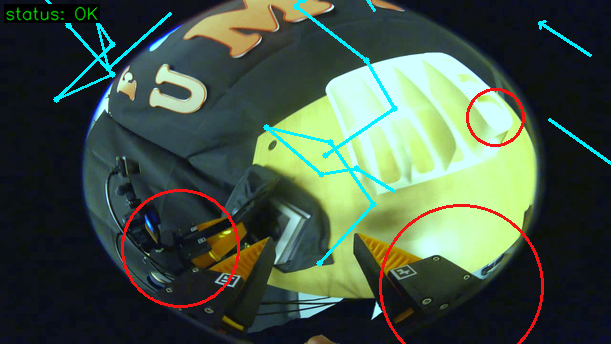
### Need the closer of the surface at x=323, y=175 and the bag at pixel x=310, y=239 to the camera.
From the camera's viewpoint, the closer of the surface at x=323, y=175 and the bag at pixel x=310, y=239 is the bag at pixel x=310, y=239.

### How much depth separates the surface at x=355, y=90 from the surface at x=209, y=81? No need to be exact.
The depth gap between the surface at x=355, y=90 and the farther surface at x=209, y=81 is 0.09 meters.

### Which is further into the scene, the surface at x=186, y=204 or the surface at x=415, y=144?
Of the surface at x=186, y=204 and the surface at x=415, y=144, the one sitting further away is the surface at x=186, y=204.

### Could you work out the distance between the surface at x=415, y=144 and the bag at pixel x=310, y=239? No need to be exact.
From the surface at x=415, y=144 to the bag at pixel x=310, y=239 it is 0.36 meters.

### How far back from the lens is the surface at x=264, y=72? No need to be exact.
From the lens, the surface at x=264, y=72 is about 0.37 meters away.

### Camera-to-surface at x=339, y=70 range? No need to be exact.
Along the camera's viewing axis, the surface at x=339, y=70 is 0.39 meters out.

